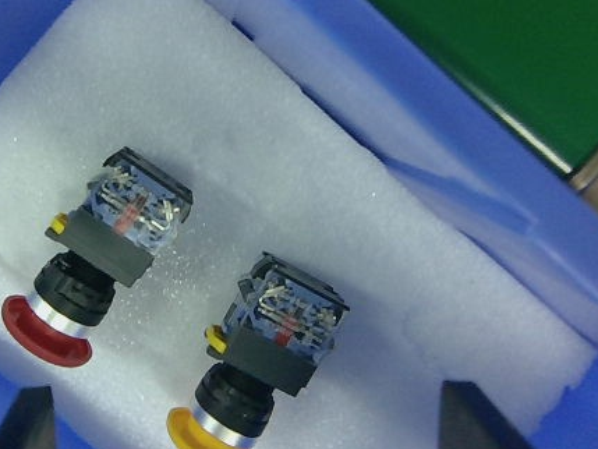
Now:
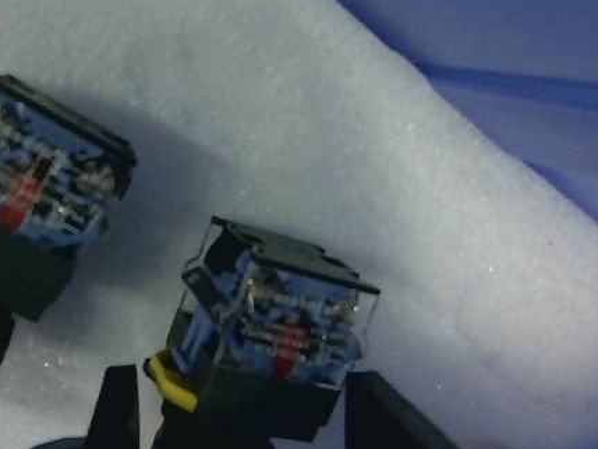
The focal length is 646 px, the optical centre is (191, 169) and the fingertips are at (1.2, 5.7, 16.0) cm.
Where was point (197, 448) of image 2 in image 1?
[220, 380]
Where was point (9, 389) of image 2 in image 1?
[105, 337]
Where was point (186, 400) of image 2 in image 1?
[220, 346]
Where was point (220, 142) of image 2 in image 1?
[248, 195]
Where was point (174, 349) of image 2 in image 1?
[224, 323]
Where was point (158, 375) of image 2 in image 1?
[209, 334]
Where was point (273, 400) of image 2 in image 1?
[273, 361]
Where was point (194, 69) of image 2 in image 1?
[235, 149]
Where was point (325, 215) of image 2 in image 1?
[313, 247]
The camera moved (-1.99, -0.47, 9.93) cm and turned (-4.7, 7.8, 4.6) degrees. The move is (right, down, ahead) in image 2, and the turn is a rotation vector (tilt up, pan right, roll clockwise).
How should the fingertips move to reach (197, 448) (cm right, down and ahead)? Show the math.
In image 1: (220, 380)
Lens distortion: small
Corrected for the turn = (220, 380) rotated by (4.7, -7.8, -4.6) degrees = (147, 324)
Parallax in y = 324 - 448 = -124 px
Pixels from centre = 324 - 169 = 155 px
Depth = (focal length * move down - pixels from centre * move ahead) / parallax = (646 * (-0.47) - 155 * 9.93) / (-124) = (-303.62 - 1539.15) / (-124) = -1842.77 / (-124) = 14.9 cm
Right of the camera = (x - centre x) * depth / focal length = (197 - 191) * 14.9 / 646 = 0.1 cm
Down from the camera = (y - centre y) * depth / focal length = (448 - 169) * 14.9 / 646 = 6.4 cm
From the fingertips = (right, down, depth) - fingertips = (0.1, 6.4, 14.9) - (1.2, 5.7, 16.0) = (-1.1, 0.7, -1.1) cm
If I closed now, would that point be between the fingertips? yes
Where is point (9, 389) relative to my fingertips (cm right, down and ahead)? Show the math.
In image 1: (105, 337)
Lens distortion: small
Corrected for the turn = (105, 337) rotated by (4.7, -7.8, -4.6) degrees = (28, 295)
Parallax in y = 295 - 389 = -94 px
Pixels from centre = 295 - 169 = 126 px
Depth = (focal length * move down - pixels from centre * move ahead) / parallax = (646 * (-0.47) - 126 * 9.93) / (-94) = (-303.62 - 1251.18) / (-94) = -1554.8 / (-94) = 16.5 cm
Right of the camera = (x - centre x) * depth / focal length = (9 - 191) * 16.5 / 646 = -4.6 cm
Down from the camera = (y - centre y) * depth / focal length = (389 - 169) * 16.5 / 646 = 5.6 cm
From the fingertips = (right, down, depth) - fingertips = (-4.6, 5.6, 16.5) - (1.2, 5.7, 16.0) = (-5.8, -0.1, 0.5) cm
If I closed now, would that point be between the fingertips? no
